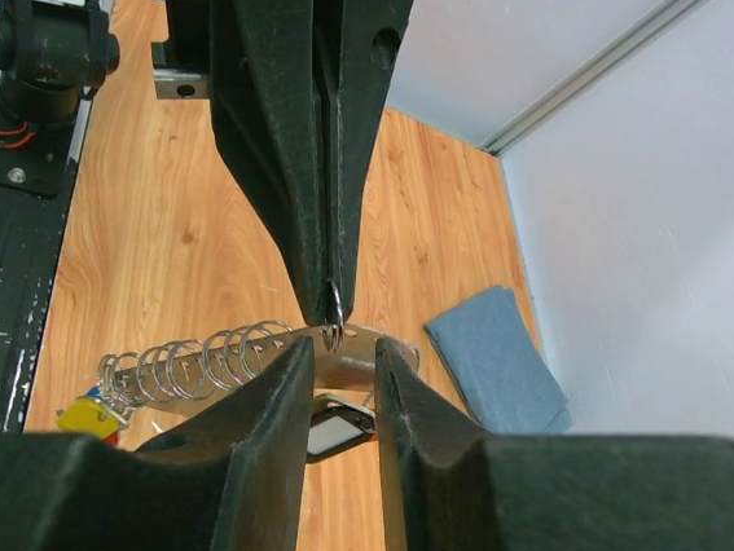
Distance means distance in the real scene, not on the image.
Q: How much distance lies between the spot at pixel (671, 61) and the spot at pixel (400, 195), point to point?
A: 47cm
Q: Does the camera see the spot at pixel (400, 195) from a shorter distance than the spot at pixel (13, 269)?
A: no
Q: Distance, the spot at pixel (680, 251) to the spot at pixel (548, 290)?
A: 22cm
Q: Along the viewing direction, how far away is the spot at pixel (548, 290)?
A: 89cm
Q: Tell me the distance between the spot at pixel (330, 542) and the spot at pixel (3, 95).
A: 53cm
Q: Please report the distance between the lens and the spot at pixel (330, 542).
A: 50cm
